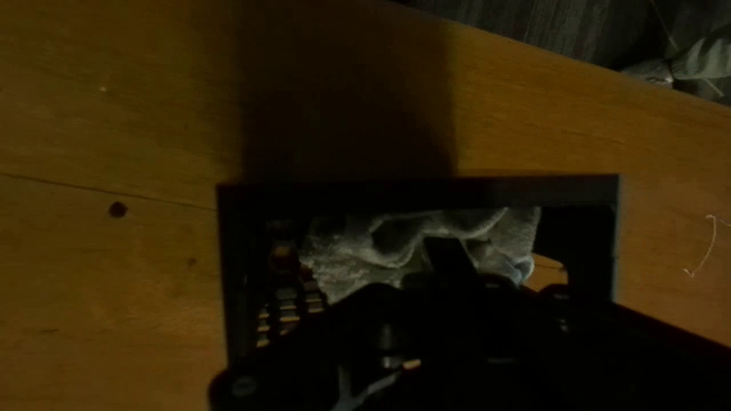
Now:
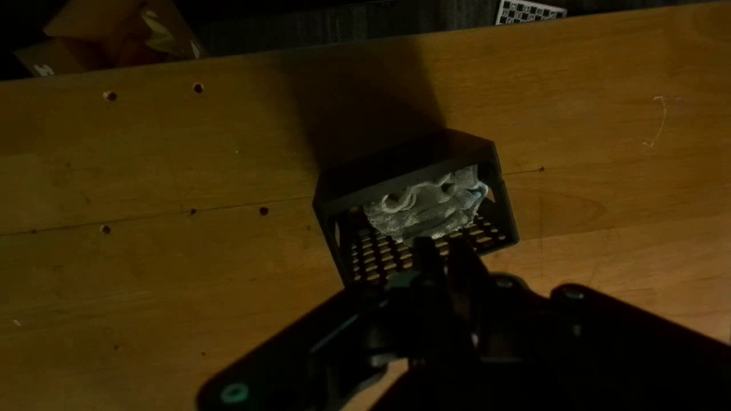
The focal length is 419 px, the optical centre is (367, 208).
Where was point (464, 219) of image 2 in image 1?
hidden
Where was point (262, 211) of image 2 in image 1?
[116, 210]
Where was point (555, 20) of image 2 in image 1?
[625, 75]
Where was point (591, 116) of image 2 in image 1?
[636, 215]
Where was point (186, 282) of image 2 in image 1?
out of view
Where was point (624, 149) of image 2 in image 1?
[661, 272]
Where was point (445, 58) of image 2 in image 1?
[481, 69]
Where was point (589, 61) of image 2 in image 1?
[650, 142]
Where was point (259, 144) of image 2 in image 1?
[152, 92]
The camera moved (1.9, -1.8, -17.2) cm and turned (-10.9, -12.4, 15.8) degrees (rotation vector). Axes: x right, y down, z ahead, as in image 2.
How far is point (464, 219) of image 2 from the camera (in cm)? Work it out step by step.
In image 1: hidden, so can't triangulate
Depth ≈ 34.1 cm
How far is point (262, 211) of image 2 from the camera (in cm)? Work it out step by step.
In image 1: (116, 210)
Lens distortion: small
With the camera's turn undone = (116, 210) rotated by (10.9, 12.4, -15.8) degrees = (224, 185)
Disparity in x = 224 - 262 = -38 px
Pixels from centre = 224 - 367 = -143 px
Depth = (focal length × move right - pixels from centre × move ahead) / disparity = (419 × 1.9 - (-143) × (-17.2)) / (-38) = (796.1 - 2459.6) / (-38) = -1663.5 / (-38) = 43.8 cm
